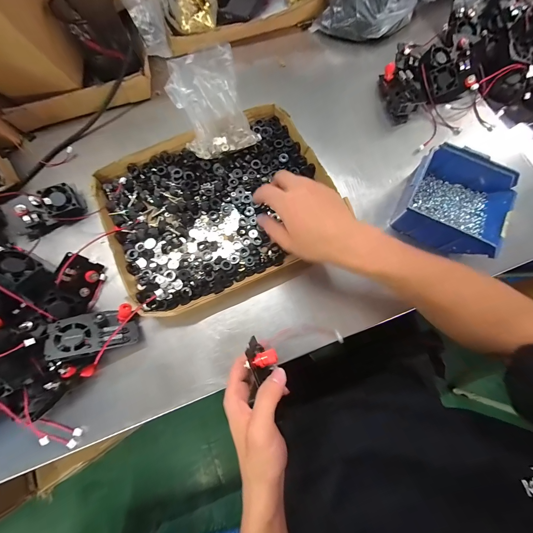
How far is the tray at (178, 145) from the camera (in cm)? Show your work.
Edges: (111, 252), (325, 168)
Real size: about 34.2 cm
Apparent size = sqrt((325 - 111)^2 + (252 - 168)^2) = 230 px
Focal length: about 260 px
Depth = focal length * real size / apparent size = 260 * 34.2 / 230 = 38.7 cm
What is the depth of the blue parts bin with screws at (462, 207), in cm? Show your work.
Edges: (402, 193), (504, 234)
Real size: about 15.9 cm
Apparent size = sqrt((504 - 402)^2 + (234 - 193)^2) = 110 px
Depth = focal length * real size / apparent size = 260 * 15.9 / 110 = 37.6 cm
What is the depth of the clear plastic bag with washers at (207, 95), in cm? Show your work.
Edges: (192, 53), (225, 152)
Real size: about 14.2 cm
Apparent size = sqrt((225 - 192)^2 + (152 - 53)^2) = 104 px
Depth = focal length * real size / apparent size = 260 * 14.2 / 104 = 35.5 cm
